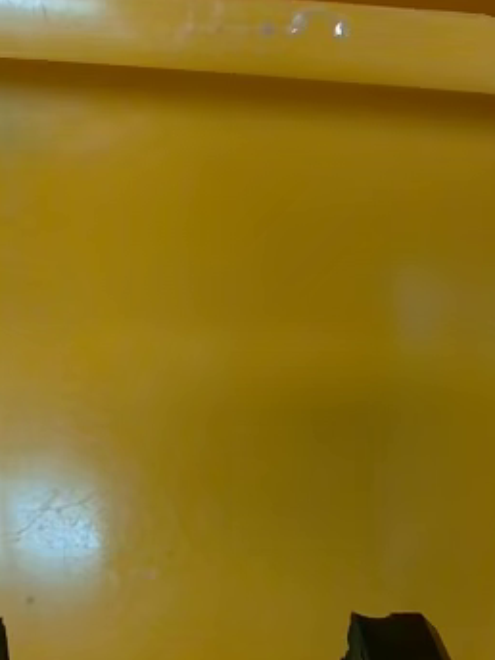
Say the depth of the point at (x=2, y=432). Round it.
Answer:
10 inches.
From the camera's point of view, is the point at (x=421, y=302) or the point at (x=58, y=146) farther away?
Answer:
The point at (x=421, y=302).
Report the depth value at the yellow bin seen at (x=204, y=323). Round it.
Answer:
9 inches.
I need to know if the point at (x=488, y=108) is closer than 5.9 inches to the camera. Yes or no?
Answer:
No.
Depth of the point at (x=396, y=236) from the viewer? Round it.
Answer:
9 inches.
the depth at the point at (x=22, y=478)? Round it.
Answer:
10 inches.
